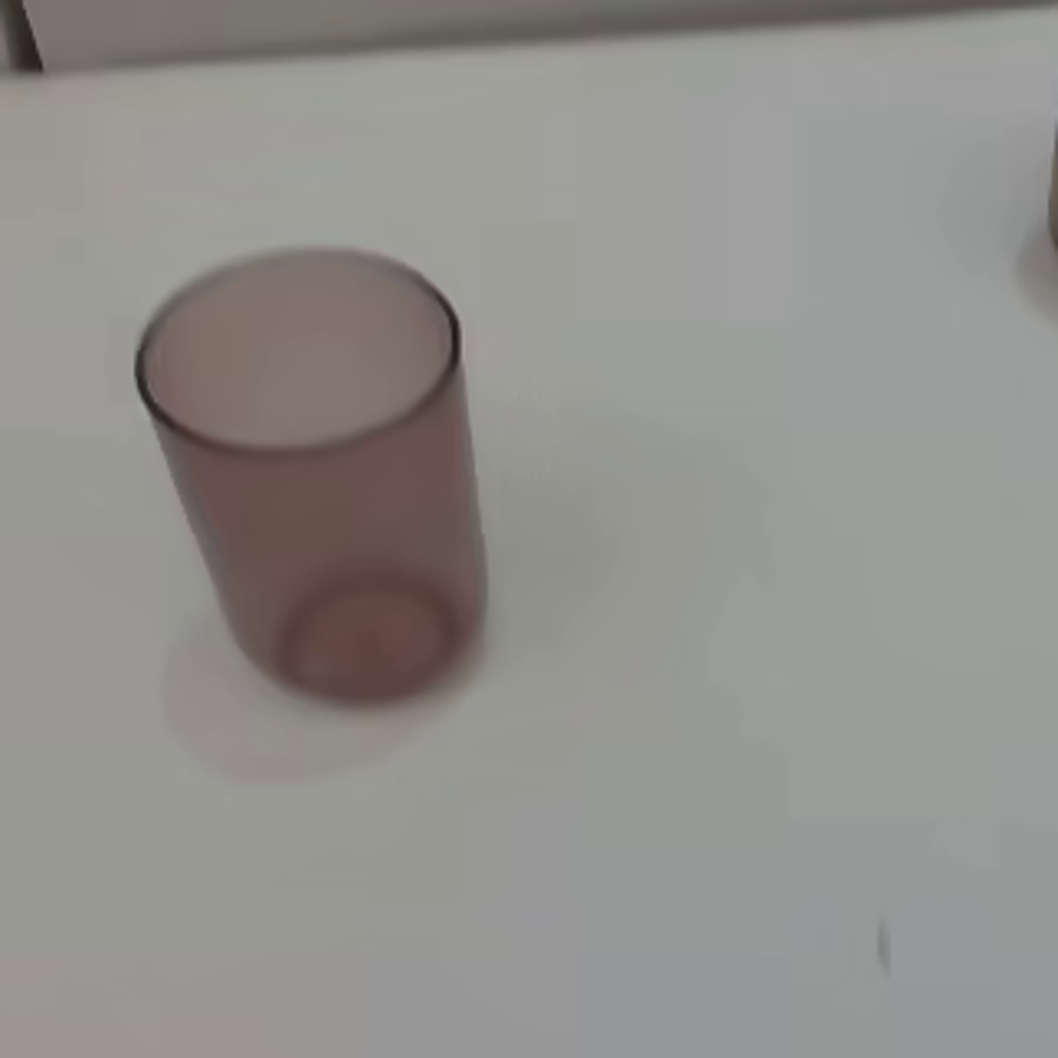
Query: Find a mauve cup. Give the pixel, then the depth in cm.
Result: x=316, y=473, 40.8 cm
